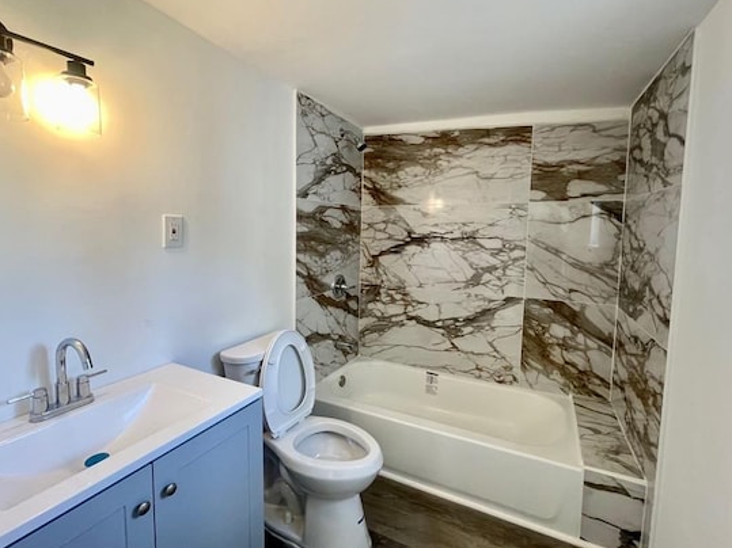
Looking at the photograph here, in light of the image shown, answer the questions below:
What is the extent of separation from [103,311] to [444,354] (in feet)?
7.17

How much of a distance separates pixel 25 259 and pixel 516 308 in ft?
8.27

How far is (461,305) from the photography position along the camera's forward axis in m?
2.72

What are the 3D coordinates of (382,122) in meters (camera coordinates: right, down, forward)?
(0.12, -1.11, 2.71)

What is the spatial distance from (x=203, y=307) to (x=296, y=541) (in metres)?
1.16

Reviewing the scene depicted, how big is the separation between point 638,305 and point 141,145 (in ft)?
7.68

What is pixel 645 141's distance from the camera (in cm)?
189

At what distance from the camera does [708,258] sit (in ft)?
3.91

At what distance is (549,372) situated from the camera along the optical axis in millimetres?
2523

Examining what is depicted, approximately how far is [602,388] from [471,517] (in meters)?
1.19

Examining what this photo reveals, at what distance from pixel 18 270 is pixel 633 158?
2775mm

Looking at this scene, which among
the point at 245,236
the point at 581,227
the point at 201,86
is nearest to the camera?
the point at 201,86

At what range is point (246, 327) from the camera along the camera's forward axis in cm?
189

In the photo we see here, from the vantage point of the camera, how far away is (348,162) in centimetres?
271

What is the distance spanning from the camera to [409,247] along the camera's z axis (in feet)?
9.31

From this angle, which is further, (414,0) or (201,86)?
(201,86)

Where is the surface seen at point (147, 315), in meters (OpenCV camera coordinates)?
(-0.82, 0.15, 1.41)

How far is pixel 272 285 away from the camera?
2.06 meters

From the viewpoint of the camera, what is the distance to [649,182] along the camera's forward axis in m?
1.80

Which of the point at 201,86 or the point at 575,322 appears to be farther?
the point at 575,322

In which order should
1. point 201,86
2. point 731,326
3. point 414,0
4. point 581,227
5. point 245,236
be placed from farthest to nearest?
1. point 581,227
2. point 245,236
3. point 201,86
4. point 414,0
5. point 731,326

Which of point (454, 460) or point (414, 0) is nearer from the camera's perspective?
point (414, 0)

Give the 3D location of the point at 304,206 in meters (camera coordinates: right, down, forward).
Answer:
(-0.37, -0.41, 2.25)
